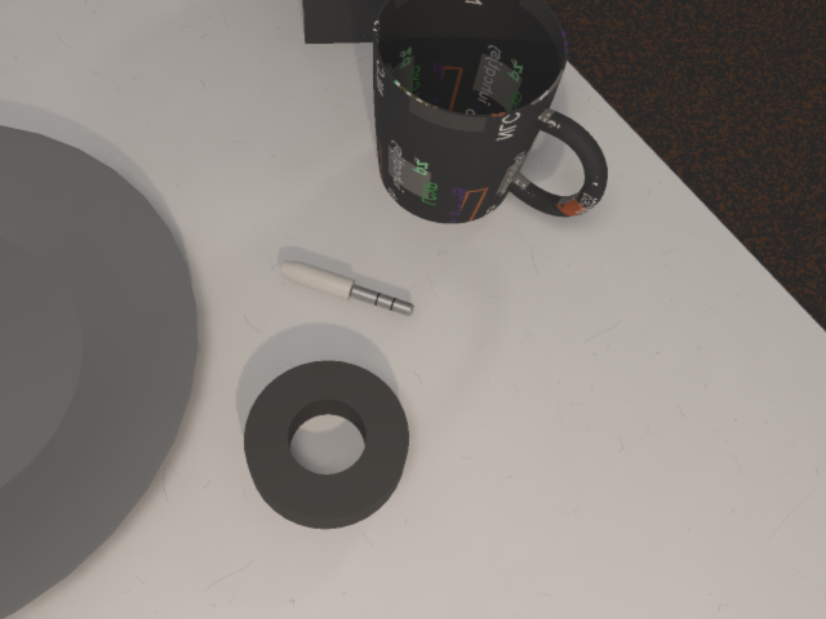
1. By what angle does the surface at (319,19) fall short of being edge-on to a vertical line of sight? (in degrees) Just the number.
0
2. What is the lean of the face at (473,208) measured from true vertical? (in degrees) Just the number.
6
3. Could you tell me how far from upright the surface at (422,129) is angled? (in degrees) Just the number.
2
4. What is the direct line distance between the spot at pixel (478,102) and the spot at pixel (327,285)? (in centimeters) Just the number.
13.0
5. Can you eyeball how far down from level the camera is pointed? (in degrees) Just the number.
63
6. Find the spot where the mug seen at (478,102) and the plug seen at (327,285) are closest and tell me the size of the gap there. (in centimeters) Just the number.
4.8
